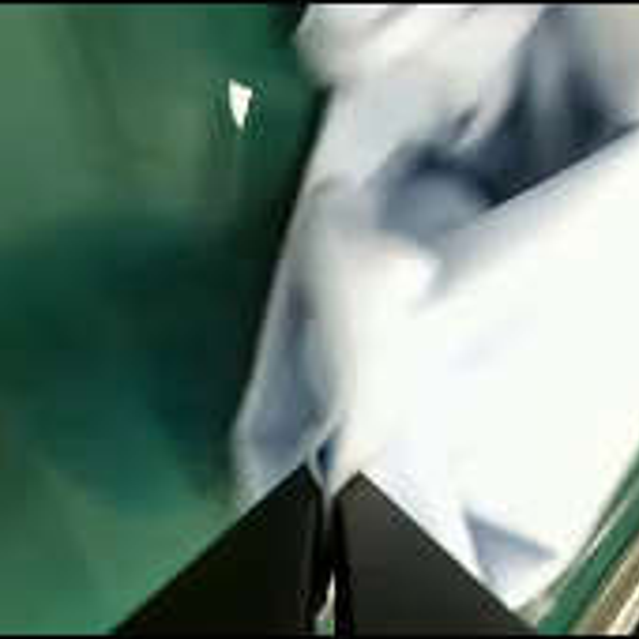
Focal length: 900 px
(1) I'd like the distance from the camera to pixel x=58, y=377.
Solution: That's 18.7 centimetres.
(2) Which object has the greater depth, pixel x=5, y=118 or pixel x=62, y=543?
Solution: pixel x=62, y=543
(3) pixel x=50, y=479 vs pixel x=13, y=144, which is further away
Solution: Pixel x=50, y=479 is farther.
